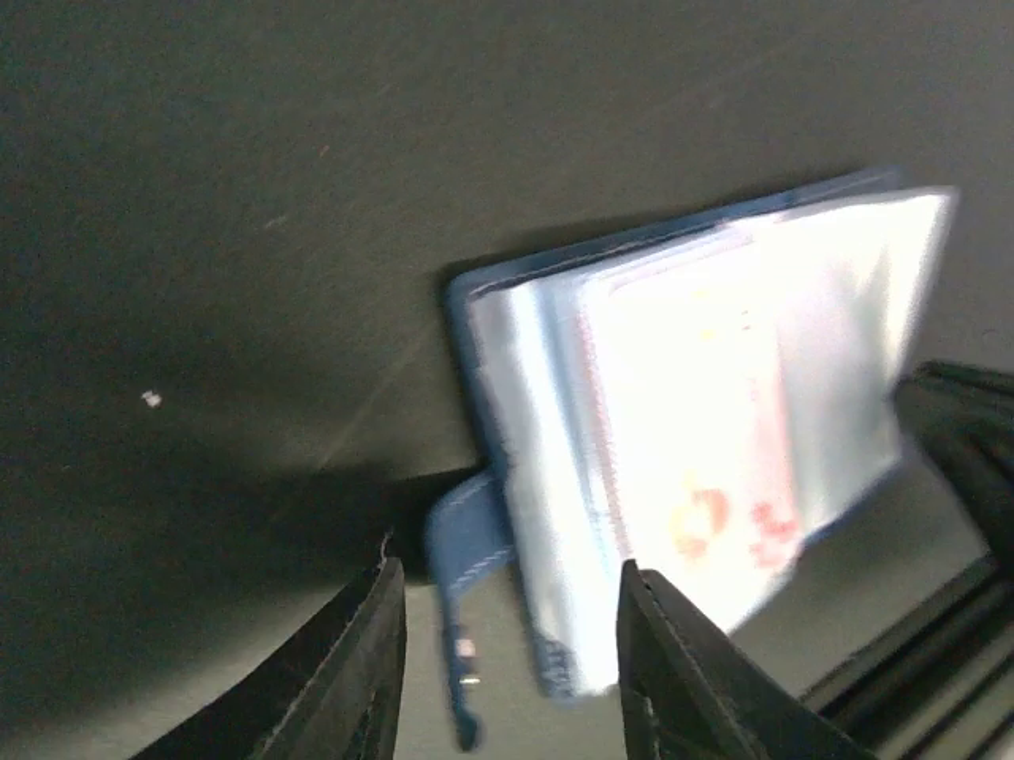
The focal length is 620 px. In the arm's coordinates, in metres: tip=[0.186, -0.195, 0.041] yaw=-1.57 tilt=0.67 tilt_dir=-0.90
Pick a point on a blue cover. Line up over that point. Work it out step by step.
Blue cover: at (469, 542)
Where the gripper would land: (434, 548)
Error right in the picture ≈ 0.008 m
Error up in the picture ≈ 0.000 m
Picture right, in the arm's axes = (cos(yaw), sin(yaw)) = (cos(-1.57), sin(-1.57)) = (0.001, -1.000)
Picture up, in the arm's axes = (-sin(yaw), cos(yaw)) = (1.000, 0.001)
Move = error right × picture right + error up × picture up = 0.008 × (0.001, -1.000) + 0.000 × (1.000, 0.001) = (0.000, -0.008) m
Target = tip + move = (0.186, -0.195) + (0.000, -0.008) = (0.186, -0.203) m
Length of the move = √(0.000² + (-0.008)²) = 0.008 m
Lined up to begin with (within 0.02 m)? 0.008 < 0.02, so yes
